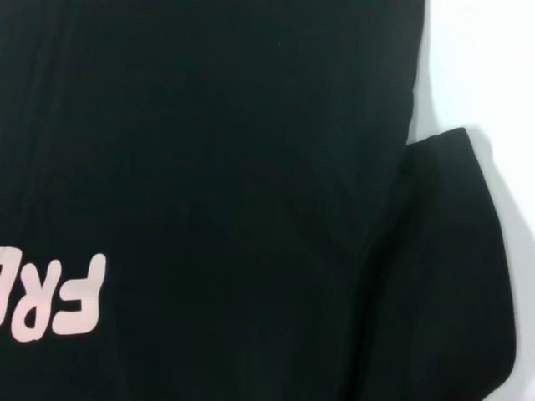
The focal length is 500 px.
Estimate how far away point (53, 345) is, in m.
0.305
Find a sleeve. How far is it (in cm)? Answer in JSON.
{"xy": [451, 267], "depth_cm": 22.4}
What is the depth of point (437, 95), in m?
0.257
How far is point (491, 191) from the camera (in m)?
0.230
